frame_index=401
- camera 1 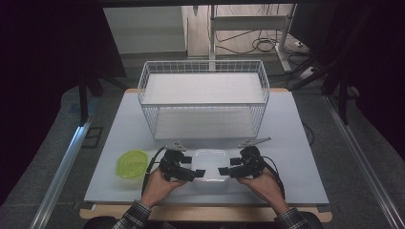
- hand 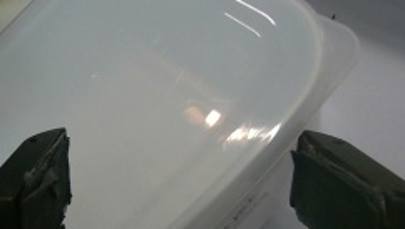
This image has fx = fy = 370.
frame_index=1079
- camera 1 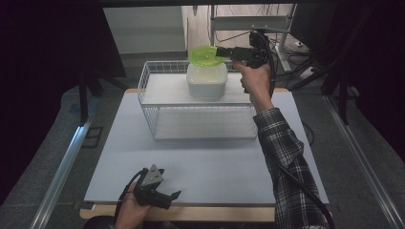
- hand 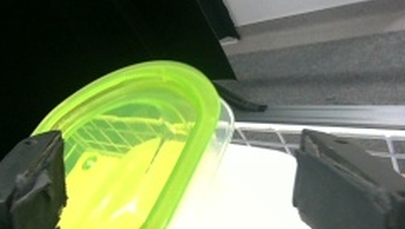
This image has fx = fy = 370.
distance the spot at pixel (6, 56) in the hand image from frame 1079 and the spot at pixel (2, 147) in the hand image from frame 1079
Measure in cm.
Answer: 30
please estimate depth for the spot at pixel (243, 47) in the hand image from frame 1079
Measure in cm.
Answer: 191
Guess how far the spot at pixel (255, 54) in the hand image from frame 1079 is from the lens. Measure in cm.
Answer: 183
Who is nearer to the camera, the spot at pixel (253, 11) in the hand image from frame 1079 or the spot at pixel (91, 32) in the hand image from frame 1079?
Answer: spot at pixel (91, 32) in the hand image from frame 1079
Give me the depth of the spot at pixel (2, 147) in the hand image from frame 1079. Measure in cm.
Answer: 109
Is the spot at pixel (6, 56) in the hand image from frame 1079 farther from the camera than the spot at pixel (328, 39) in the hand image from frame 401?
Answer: yes
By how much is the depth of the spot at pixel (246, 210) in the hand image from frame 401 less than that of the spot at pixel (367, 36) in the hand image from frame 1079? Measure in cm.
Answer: 143
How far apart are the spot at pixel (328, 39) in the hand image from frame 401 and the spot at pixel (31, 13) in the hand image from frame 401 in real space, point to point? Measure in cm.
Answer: 13
